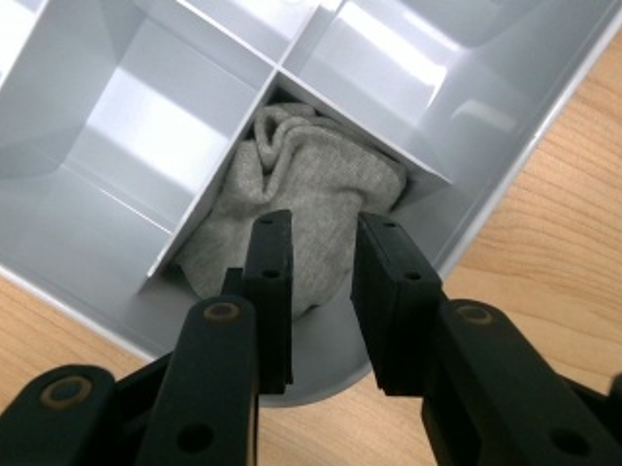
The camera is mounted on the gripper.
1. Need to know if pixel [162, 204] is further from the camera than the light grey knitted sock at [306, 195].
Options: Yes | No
Yes
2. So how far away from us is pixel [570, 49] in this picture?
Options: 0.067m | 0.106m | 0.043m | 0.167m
0.106m
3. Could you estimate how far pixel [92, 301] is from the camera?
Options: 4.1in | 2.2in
4.1in
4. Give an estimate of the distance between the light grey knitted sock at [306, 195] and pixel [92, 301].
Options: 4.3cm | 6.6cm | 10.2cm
6.6cm
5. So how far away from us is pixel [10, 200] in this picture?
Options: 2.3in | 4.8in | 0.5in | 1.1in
4.8in
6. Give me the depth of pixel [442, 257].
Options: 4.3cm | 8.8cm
8.8cm
